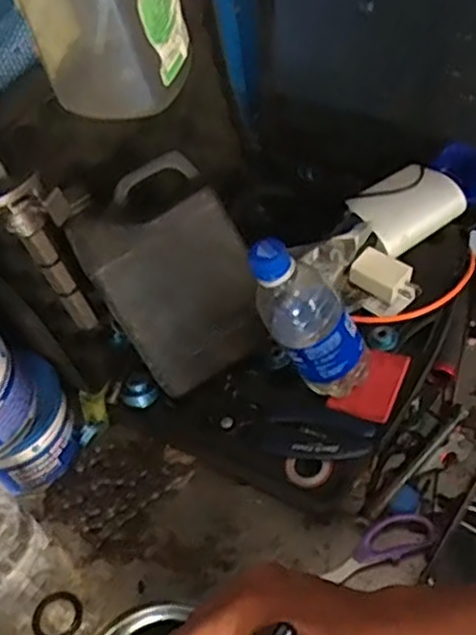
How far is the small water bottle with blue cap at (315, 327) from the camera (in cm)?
59.3
